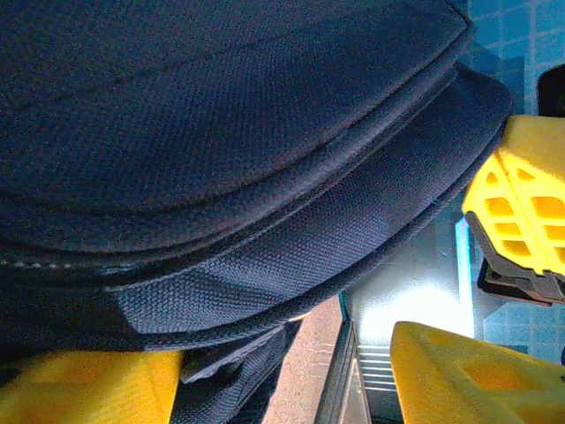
Compute the depth of the point at (561, 276) in camera coordinates. [cm] Round it. Don't use digits.
Answer: thirteen centimetres
How far back from the lens is the point at (267, 181) (cm)? Round it. Don't use digits.
Answer: seven centimetres
Along the viewing direction, how far away is the point at (222, 374) (cm)? Round it. Don't use digits.
Answer: ten centimetres
Is the point at (137, 196) nearer to the camera than the point at (388, 145), or the other way round?
Answer: the point at (137, 196)
Say the depth of the point at (391, 176). [cm] Round it. Don't use digits.
Answer: nine centimetres
How far is the point at (482, 109) from where the picture was taken (cm)? Round it. Don't use digits.
Answer: eleven centimetres
